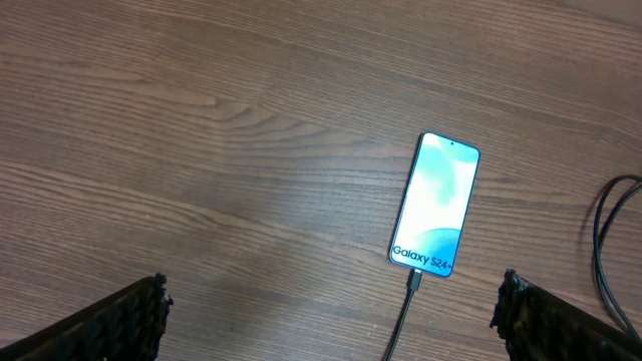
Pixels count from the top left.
Where is the phone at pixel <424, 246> left-right relative to the gripper fingers, and how far? No need to be exact. The TCP must translate sideways to align with the phone, by 0.12 m right.
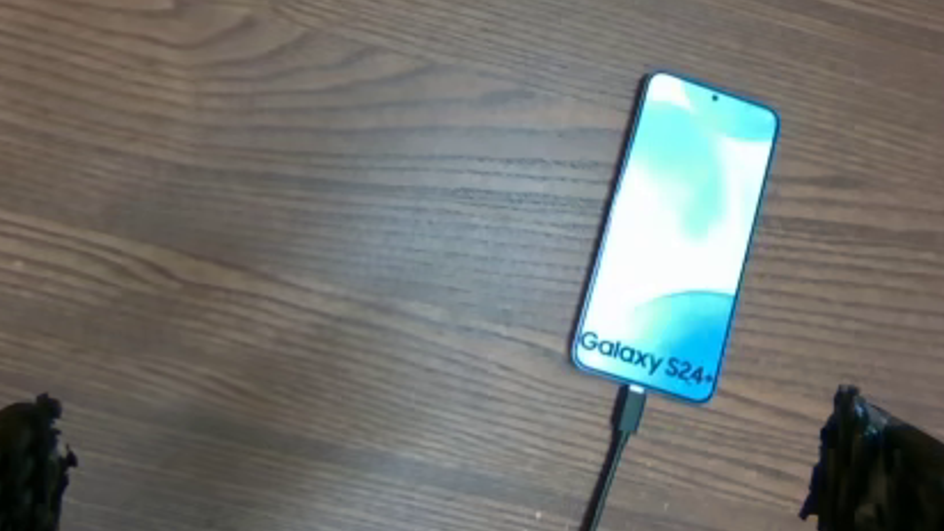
Where is the phone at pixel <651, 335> left-right relative to the gripper fingers, and how far? No need to be exact. The TCP must translate sideways to align with the phone, by 0.12 m right.
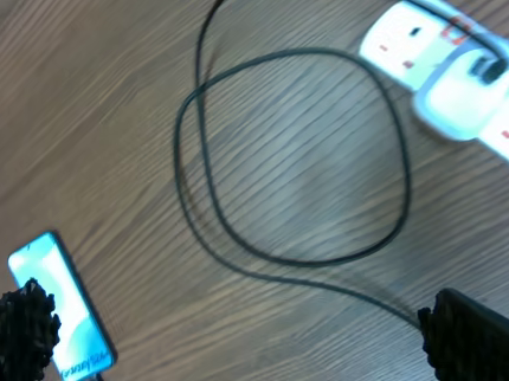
Where is the phone at pixel <42, 262> left-right relative to the gripper fingers, and how far? No need to be exact. The TCP must translate sideways to align with the phone at pixel <42, 262>, by 0.22 m left.
